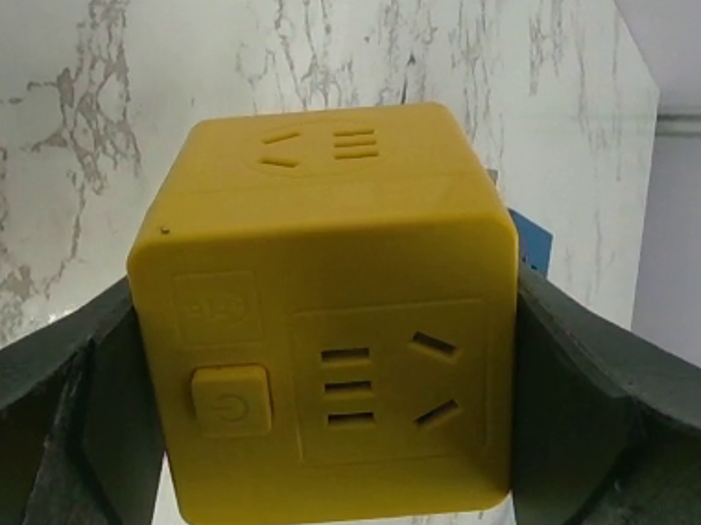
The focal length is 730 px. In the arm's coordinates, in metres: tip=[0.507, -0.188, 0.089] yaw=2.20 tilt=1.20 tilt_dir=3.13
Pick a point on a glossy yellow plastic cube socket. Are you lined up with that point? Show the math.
Glossy yellow plastic cube socket: at (321, 264)
Where the gripper would land if it went straight down: (99, 249)
Gap right in the image ≈ -0.035 m (measured in the arm's xy plane; from this camera angle, the point appears right of the landing spot)
Gap up in the image ≈ 0.008 m (measured in the arm's xy plane; from this camera angle, the point appears below the landing spot)
Image right, in the arm's axes = (cos(yaw), sin(yaw)) = (cos(2.20), sin(2.20)) = (-0.589, 0.808)
Image up, in the arm's axes = (-sin(yaw), cos(yaw)) = (-0.808, -0.589)
Move = gap right × image right + gap up × image up = -0.035 × (-0.589, 0.808) + 0.008 × (-0.808, -0.589) = (0.014, -0.033) m
Goal = tip + move = (0.507, -0.188) + (0.014, -0.033) = (0.521, -0.221) m
Distance to move = √(0.014² + (-0.033)²) = 0.036 m
Lined up (within 0.02 m)? 0.036 ≥ 0.02, so no
